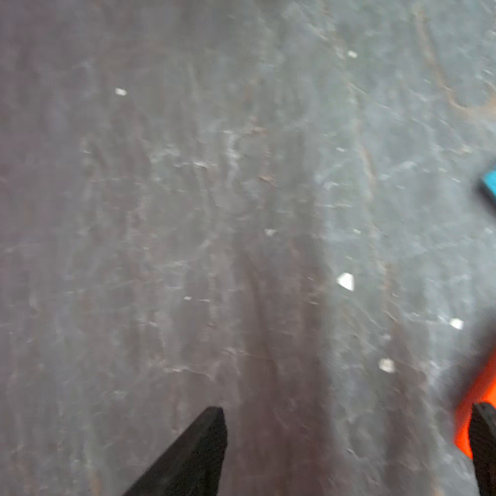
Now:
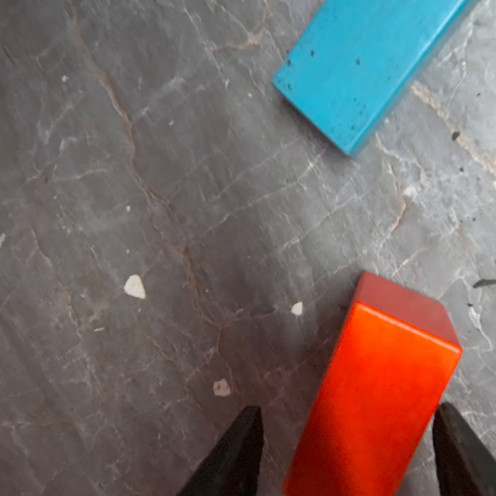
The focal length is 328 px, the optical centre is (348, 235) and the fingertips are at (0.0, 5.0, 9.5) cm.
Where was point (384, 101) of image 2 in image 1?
out of view
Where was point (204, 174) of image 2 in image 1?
[413, 222]
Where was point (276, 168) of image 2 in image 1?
[463, 228]
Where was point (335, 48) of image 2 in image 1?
out of view
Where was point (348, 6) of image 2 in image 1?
out of view
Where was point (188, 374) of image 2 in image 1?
[366, 349]
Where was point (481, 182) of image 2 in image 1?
out of view
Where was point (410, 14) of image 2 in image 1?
out of view
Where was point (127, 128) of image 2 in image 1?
[371, 184]
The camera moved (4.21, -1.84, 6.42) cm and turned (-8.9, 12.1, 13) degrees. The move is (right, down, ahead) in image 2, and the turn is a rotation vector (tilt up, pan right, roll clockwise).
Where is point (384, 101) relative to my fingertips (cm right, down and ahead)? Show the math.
In image 1: out of view, so can't triangulate
Estimated depth ~ 8.8 cm
Right of the camera ~ 1.0 cm
Down from the camera ~ -3.4 cm
From the fingertips = (right, down, depth) - fingertips = (1.0, -3.4, 8.8) - (0.0, 5.0, 9.5) = (1.0, -8.4, -0.7) cm
Between the fingers? no
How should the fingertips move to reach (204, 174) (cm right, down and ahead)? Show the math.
In image 1: (413, 222)
Lens distortion: small
With the camera's turn undone = (413, 222) rotated by (8.9, -12.1, -13) degrees = (334, 165)
Shift in x = 334 - 204 = 130 px
Pixels from centre = 334 - 348 = -14 px
Depth = (focal length * move right - pixels from centre * move ahead) / shift = (328 * 4.21 - (-14) * 6.42) / 130 = (1380.88 - (-89.88)) / 130 = 1470.76 / 130 = 11.3 cm
Right of the camera = (x - centre x) * depth / focal length = (204 - 348) * 11.3 / 328 = -5.0 cm
Down from the camera = (y - centre y) * depth / focal length = (174 - 235) * 11.3 / 328 = -2.1 cm
From the fingertips = (right, down, depth) - fingertips = (-5.0, -2.1, 11.3) - (0.0, 5.0, 9.5) = (-5.0, -7.1, 1.8) cm
Between the fingers? no
